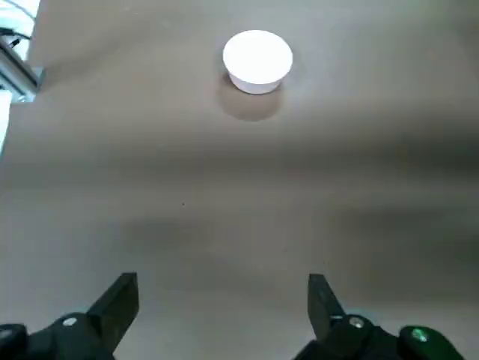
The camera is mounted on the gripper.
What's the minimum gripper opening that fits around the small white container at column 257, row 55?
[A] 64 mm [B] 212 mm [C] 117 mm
[C]

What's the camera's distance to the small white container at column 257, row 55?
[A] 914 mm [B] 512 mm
[B]

